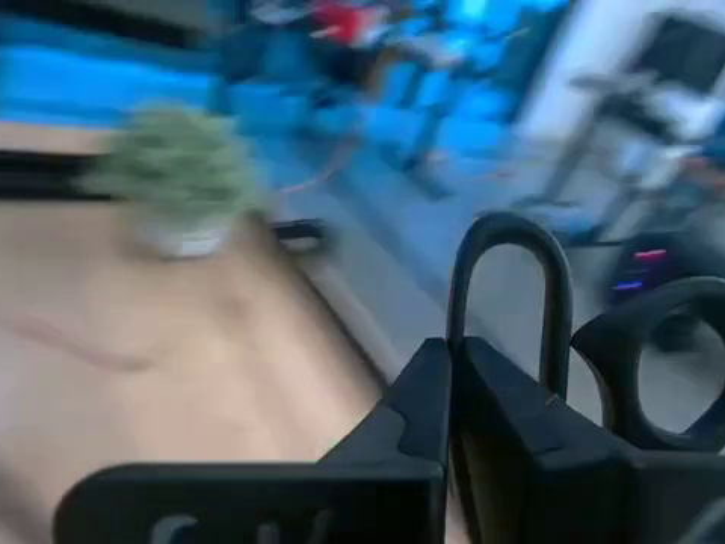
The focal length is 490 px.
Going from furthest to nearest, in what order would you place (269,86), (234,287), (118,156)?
1. (269,86)
2. (234,287)
3. (118,156)

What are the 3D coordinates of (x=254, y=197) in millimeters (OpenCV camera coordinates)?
(-108, -76, 512)

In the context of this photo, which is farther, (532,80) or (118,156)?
(532,80)

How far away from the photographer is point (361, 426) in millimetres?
67

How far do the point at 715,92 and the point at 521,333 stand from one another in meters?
1.65

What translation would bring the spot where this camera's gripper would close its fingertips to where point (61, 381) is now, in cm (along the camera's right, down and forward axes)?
(-23.4, 5.9, 25.9)

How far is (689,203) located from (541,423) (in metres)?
3.20

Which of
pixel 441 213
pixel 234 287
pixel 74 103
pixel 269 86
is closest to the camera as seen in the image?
pixel 234 287

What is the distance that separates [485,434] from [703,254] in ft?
8.82

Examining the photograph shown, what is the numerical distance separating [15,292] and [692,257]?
8.456 feet

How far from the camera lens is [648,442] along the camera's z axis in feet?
0.39

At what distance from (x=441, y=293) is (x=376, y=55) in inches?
52.84

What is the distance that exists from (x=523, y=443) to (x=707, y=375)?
2.84 m

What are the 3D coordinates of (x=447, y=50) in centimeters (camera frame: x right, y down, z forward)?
(49.6, -127.4, 277.4)

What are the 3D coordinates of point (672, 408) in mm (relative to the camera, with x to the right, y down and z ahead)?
(1341, 592, 1982)

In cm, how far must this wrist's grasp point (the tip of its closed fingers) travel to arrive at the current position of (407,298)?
196.8

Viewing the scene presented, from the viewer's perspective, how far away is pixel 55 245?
480 millimetres

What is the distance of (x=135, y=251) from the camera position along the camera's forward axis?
0.51m

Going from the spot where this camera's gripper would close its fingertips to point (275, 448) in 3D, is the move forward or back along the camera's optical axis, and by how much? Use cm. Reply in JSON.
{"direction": "forward", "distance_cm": 26.2}

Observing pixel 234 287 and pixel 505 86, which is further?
pixel 505 86

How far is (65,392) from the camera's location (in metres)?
0.36

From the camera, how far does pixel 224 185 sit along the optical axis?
475 millimetres

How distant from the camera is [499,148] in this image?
4.04 metres

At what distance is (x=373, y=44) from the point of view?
7.979 ft

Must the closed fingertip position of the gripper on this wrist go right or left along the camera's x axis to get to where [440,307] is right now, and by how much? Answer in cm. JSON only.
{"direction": "right", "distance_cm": 31.9}

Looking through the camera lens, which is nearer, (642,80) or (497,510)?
(497,510)

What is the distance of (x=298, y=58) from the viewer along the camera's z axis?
10.514ft
